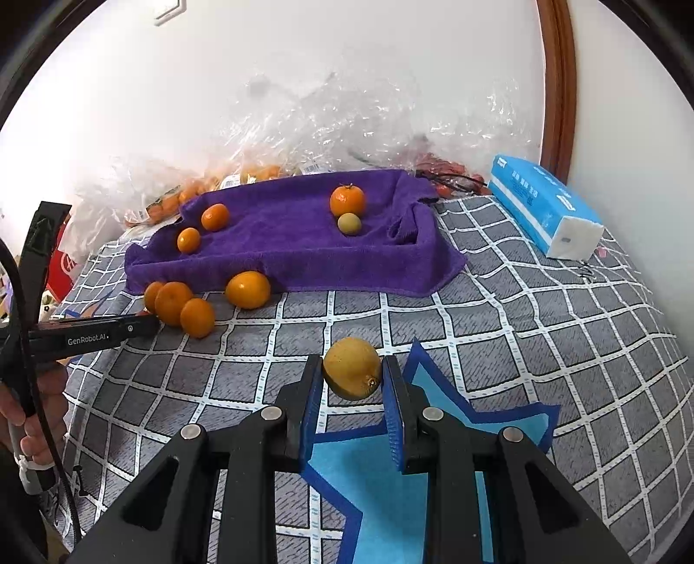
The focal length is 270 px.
1. From the camera, how far is the spot at (437, 122)? Use centimeters. Digits only.
40.7
2. Of the yellow fruit at (352, 368) and the blue tissue pack at (546, 208), which sits deeper in the scene?
blue tissue pack
3. Please determine how far apart the yellow fruit at (352, 368) and the blue tissue pack at (546, 208) are. Use centimeters. Digits only.
25.3
4. How far does the spot at (247, 421) lie from the point of view of this shot? Use centimeters. Digits only.
7.1
5. depth check: the spot at (509, 297) vs the spot at (360, 506), which is farther
spot at (509, 297)
